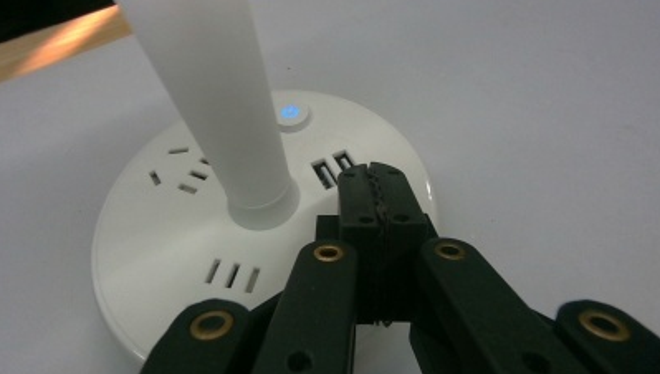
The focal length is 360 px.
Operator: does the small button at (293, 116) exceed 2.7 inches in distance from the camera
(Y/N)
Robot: Y.
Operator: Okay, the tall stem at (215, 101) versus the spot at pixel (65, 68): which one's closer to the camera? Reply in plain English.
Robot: The tall stem at (215, 101) is the nearer one.
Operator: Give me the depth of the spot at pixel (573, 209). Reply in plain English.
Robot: That's 5.6 inches.
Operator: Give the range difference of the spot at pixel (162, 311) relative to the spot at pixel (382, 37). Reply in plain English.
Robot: -4.7 inches.
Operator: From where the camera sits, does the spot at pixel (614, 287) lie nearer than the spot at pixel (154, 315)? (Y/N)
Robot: N.
